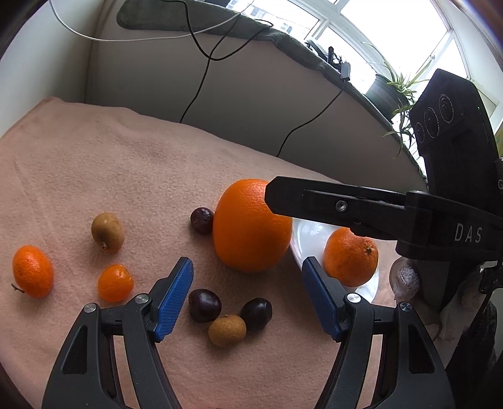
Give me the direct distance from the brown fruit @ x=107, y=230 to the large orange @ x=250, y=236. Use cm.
10.2
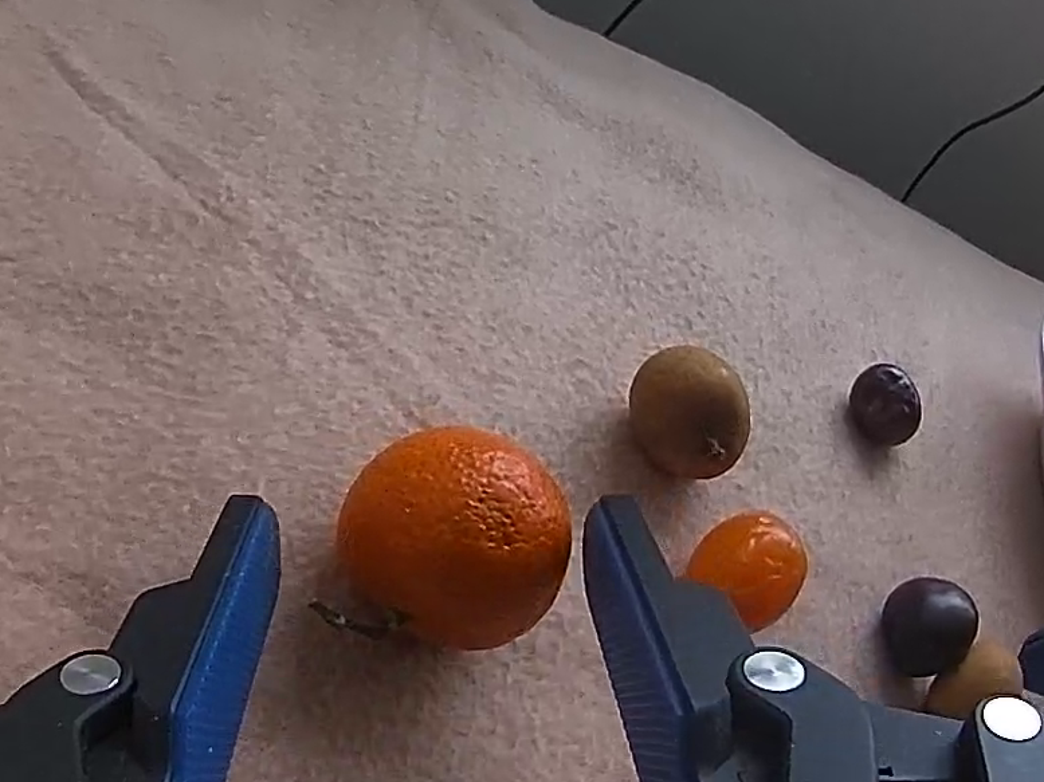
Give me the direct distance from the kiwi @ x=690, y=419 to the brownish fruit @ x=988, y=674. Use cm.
10.2
